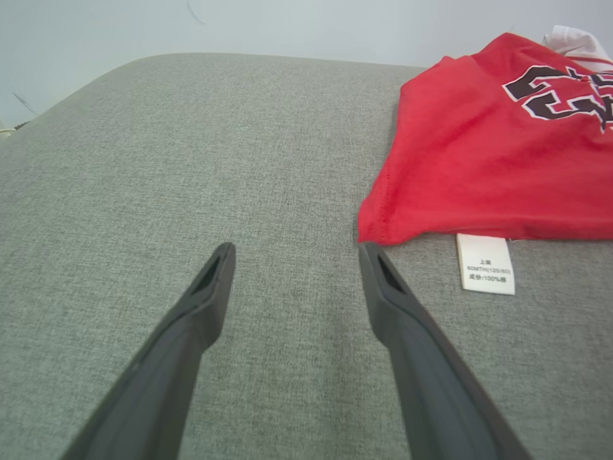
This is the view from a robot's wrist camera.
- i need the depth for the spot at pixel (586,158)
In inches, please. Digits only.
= 8.6
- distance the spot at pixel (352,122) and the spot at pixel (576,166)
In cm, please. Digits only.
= 15.8
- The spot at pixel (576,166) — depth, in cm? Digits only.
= 21.2
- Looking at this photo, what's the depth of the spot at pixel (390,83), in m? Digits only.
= 0.311
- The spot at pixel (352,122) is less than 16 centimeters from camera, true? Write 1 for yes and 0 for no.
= 0
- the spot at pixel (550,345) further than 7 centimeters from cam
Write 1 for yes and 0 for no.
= 1
